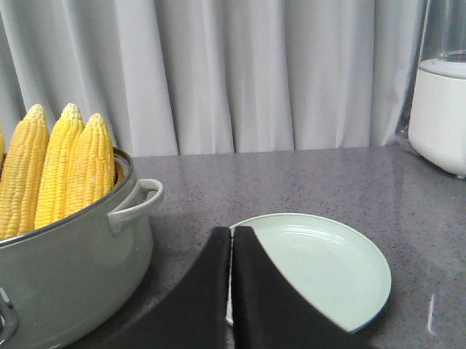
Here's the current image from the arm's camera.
Operator: need to line up on the bare white plate, how much each way
A) left by 112 millimetres / up by 180 millimetres
B) left by 112 millimetres / down by 180 millimetres
C) right by 112 millimetres / up by 180 millimetres
D) right by 112 millimetres / down by 180 millimetres
Robot: D
Operator: What is the depth gap between the gripper fingertips and the corn cob @ [20, 183], along the approach direction only?
A) 146 millimetres
B) 264 millimetres
C) 81 millimetres
D) 477 millimetres
Robot: B
Operator: Could you work out how far sideways the hand needs to shift to line up with the corn cob @ [20, 183]?
A) left by 228 millimetres
B) right by 228 millimetres
Robot: A
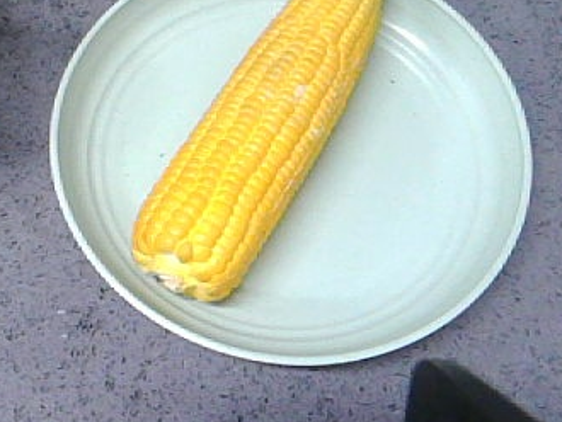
Operator: What is the depth gap between the gripper fingertips and the corn cob @ [203, 225], along the approach direction only?
A) 417 millimetres
B) 120 millimetres
C) 182 millimetres
D) 275 millimetres
Robot: C
Operator: Could you work out how far sideways the hand needs to shift to line up with the bare white plate?
A) left by 103 millimetres
B) right by 103 millimetres
Robot: B
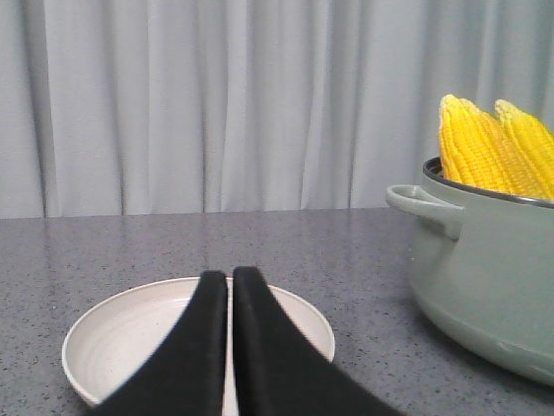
Operator: What is the depth gap between the gripper fingertips and the bare white plate, along the approach direction only?
A) 207 millimetres
B) 115 millimetres
Robot: A
Operator: Could you work out how far sideways the hand needs to shift to line up with the corn cob @ [528, 133]?
A) right by 284 millimetres
B) left by 284 millimetres
Robot: A
